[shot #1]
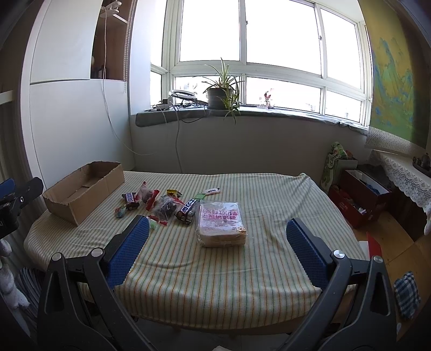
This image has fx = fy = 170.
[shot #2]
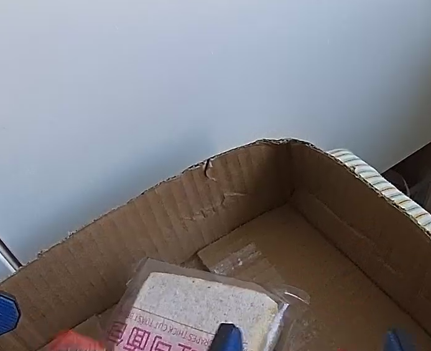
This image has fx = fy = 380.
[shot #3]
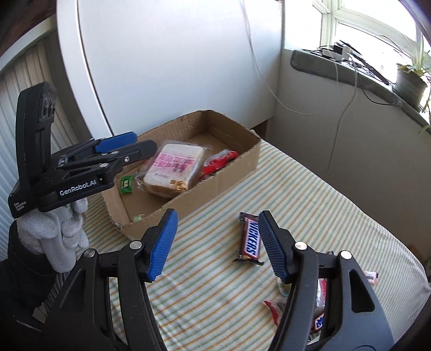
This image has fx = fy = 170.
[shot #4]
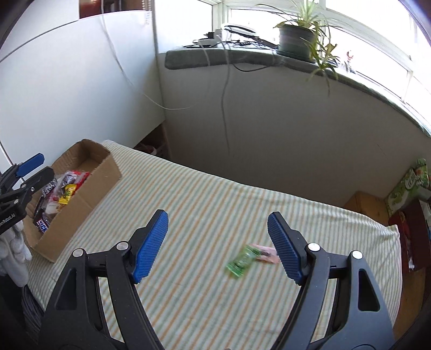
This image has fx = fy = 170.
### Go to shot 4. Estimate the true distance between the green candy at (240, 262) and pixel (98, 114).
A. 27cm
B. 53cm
B

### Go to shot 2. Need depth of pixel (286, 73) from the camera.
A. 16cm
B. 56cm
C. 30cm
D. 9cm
C

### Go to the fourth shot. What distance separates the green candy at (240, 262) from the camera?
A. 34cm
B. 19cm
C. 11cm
B

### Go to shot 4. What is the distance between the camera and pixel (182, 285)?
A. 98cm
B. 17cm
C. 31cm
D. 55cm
B

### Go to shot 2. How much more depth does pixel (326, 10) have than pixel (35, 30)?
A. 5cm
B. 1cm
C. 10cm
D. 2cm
C

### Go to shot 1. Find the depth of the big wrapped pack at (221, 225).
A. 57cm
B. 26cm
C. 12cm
B

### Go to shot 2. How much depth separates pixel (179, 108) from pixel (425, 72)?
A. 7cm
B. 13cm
B

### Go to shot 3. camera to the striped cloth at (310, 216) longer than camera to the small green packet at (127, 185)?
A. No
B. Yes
A

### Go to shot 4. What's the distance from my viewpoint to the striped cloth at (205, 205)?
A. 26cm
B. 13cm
A

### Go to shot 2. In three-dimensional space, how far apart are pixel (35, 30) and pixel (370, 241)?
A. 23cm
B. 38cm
A

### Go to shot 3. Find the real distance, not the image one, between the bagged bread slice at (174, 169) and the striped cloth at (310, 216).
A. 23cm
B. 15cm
A

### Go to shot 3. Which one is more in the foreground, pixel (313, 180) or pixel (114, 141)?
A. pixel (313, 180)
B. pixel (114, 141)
B

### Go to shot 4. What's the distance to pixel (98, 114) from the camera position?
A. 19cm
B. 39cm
B

